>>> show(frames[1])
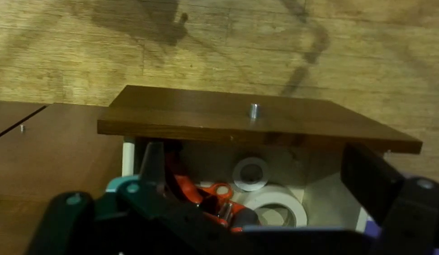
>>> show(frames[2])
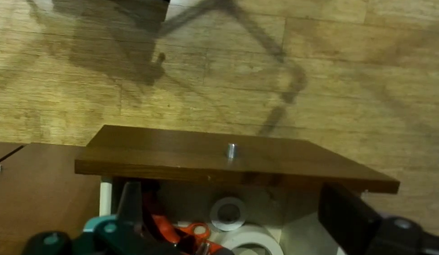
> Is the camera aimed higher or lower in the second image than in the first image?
Higher.
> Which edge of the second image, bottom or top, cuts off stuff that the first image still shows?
Bottom.
